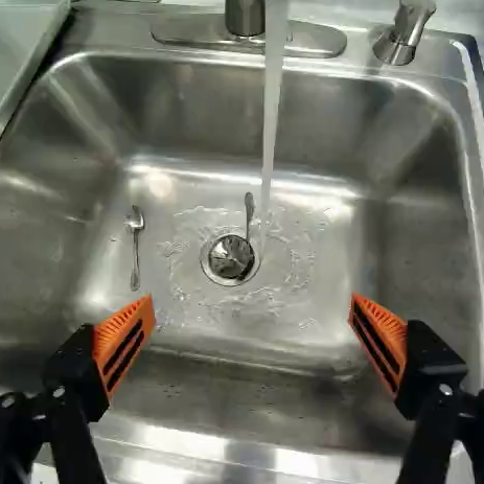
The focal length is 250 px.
<question>In the wrist camera image, does the faucet @ <394, 47> need to be moved right or left to be at the spoon @ <134, 220>?
[A] right
[B] left</question>
<answer>B</answer>
<question>Measured from the faucet @ <394, 47>, is the spoon @ <134, 220> up or down in the camera frame?
[A] down
[B] up</question>
<answer>A</answer>
<question>Which horizontal direction does the drain @ <230, 261> take toward the spoon @ <134, 220> in this image, right or left?
[A] right
[B] left</question>
<answer>B</answer>
<question>Does the faucet @ <394, 47> lie farther from the camera than the spoon @ <134, 220>, or closer to it?
[A] farther
[B] closer</question>
<answer>B</answer>
<question>So the gripper opens to 200 mm. Is the drain @ <230, 261> too wide for it?
[A] No
[B] Yes</question>
<answer>A</answer>
<question>To end up at the drain @ <230, 261>, does the faucet @ <394, 47> have to move farther from the camera or closer to it?
[A] farther
[B] closer</question>
<answer>A</answer>
